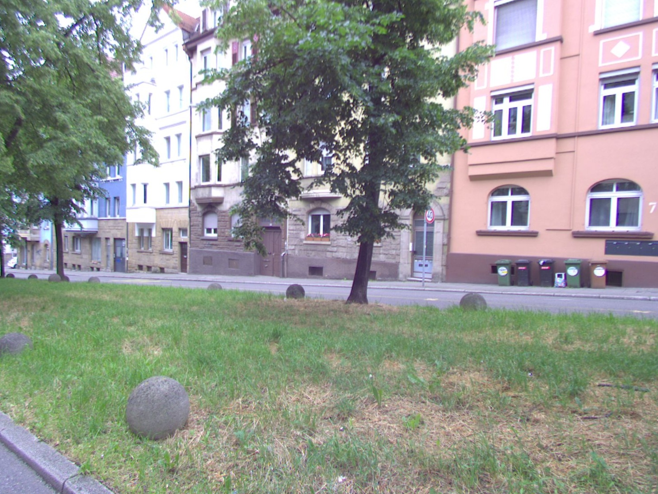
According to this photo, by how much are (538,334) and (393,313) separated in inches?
103

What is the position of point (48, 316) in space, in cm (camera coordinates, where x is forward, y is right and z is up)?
(841, -559, -134)

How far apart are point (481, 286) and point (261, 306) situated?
1067 cm

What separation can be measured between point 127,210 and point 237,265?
1203 cm

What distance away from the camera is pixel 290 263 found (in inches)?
935

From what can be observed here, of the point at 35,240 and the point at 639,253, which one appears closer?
the point at 639,253

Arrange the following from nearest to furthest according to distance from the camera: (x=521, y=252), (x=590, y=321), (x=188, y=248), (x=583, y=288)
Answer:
1. (x=590, y=321)
2. (x=583, y=288)
3. (x=521, y=252)
4. (x=188, y=248)

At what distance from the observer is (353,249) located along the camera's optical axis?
841 inches

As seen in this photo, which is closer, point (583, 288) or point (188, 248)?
point (583, 288)

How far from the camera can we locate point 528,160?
16.6 m

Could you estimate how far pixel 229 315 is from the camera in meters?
8.11

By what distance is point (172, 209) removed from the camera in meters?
30.7

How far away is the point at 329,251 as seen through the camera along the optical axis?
22178 millimetres

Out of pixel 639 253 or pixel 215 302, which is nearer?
pixel 215 302

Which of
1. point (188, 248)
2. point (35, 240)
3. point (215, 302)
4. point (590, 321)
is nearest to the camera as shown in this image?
point (590, 321)

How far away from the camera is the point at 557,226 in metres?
16.3

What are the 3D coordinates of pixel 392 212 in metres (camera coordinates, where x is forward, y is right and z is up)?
(7.97, 1.09, 0.58)

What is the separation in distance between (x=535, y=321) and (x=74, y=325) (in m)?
7.13

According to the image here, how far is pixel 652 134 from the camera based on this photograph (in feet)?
48.3

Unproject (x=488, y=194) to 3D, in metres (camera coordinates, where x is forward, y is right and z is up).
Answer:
(17.72, 6.03, 1.94)

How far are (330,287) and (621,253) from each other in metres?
10.1

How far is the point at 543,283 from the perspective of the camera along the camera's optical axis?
53.2 ft

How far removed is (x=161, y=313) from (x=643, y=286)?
14.3 m
